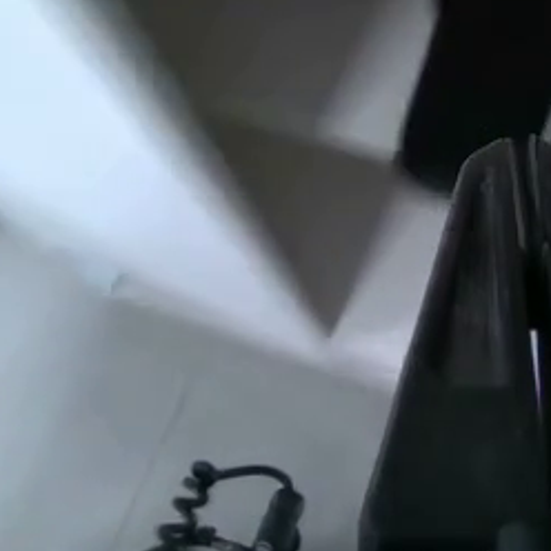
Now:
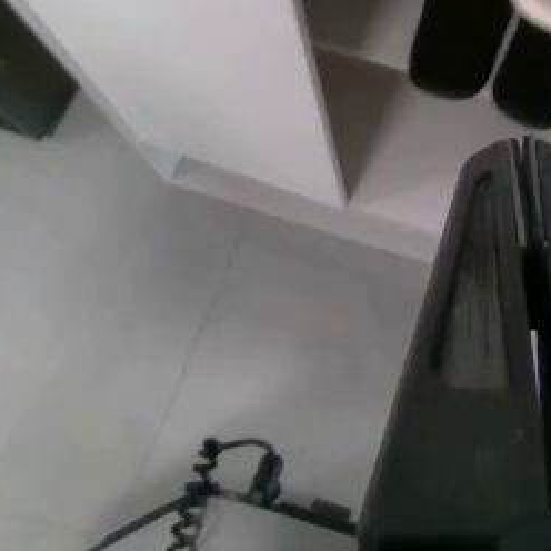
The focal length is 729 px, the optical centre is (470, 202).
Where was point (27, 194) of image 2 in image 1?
out of view
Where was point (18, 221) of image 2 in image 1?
out of view
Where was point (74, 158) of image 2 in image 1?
out of view
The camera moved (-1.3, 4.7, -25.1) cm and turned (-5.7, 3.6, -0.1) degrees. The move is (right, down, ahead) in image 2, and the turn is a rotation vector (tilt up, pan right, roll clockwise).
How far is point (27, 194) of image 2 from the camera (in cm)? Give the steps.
In image 1: out of view, so can't triangulate
Depth ≈ 97.7 cm
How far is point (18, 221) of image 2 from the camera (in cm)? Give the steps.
In image 1: out of view, so can't triangulate
Depth ≈ 97.3 cm
